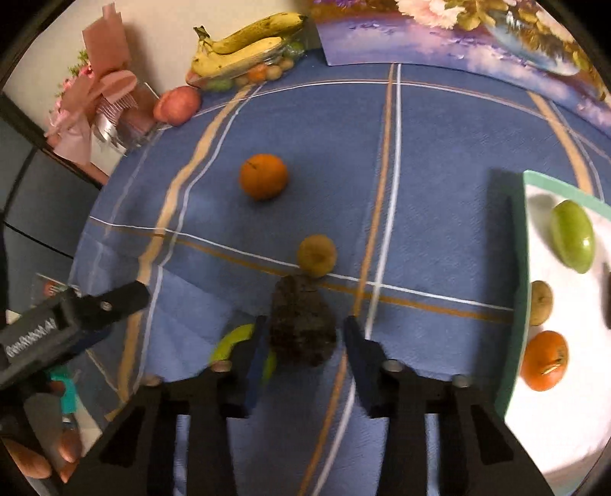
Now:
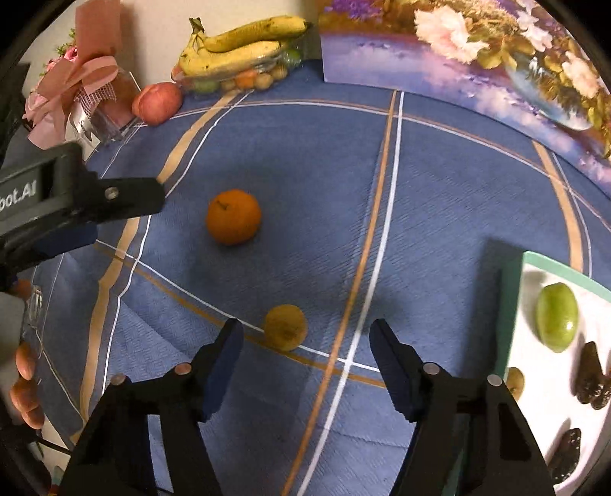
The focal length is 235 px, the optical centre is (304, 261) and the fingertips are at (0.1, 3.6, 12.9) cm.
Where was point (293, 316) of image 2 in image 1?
[323, 242]
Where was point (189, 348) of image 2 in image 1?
[230, 293]
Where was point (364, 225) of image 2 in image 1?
[377, 169]
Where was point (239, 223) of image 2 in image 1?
[268, 177]
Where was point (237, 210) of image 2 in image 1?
[266, 167]
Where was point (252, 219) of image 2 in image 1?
[279, 174]
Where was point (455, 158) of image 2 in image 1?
[452, 109]
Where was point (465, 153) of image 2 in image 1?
[461, 104]
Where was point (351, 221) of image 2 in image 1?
[365, 167]
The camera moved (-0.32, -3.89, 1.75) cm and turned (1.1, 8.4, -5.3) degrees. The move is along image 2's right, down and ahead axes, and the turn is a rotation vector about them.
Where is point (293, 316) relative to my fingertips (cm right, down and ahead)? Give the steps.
In image 1: (323, 242)
Lens distortion: small
Corrected for the turn = (323, 242) rotated by (-1.1, -8.4, 5.3) degrees = (290, 247)
Shift in y = 247 − 316 = -69 px
Pixels from centre = 247 − 261 = -14 px
Depth = (focal length × move down − pixels from centre × move ahead) / shift = (235 × (-3.89) − (-14) × 1.75) / (-69) = (-914.15 − (-24.5)) / (-69) = -889.65 / (-69) = 12.9 cm
Right of the camera = (x − centre x) × depth / focal length = (293 − 304) × 12.9 / 235 = -0.6 cm
Down from the camera = (y − centre y) × depth / focal length = (316 − 261) × 12.9 / 235 = 3.0 cm
From the fingertips = (right, down, depth) − fingertips = (-0.6, 3.0, 12.9) − (0.1, 3.6, 12.9) = (-0.7, -0.6, 0.0) cm
Between the fingers? yes
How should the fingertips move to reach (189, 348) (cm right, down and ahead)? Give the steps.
In image 1: (230, 293)
Lens distortion: too large to triangulate
Depth ≈ 14.4 cm
Right of the camera ≈ -8.1 cm
Down from the camera ≈ 6.1 cm
From the fingertips = (right, down, depth) − fingertips = (-8.1, 6.1, 14.4) − (0.1, 3.6, 12.9) = (-8.2, 2.5, 1.5) cm
Between the fingers? no
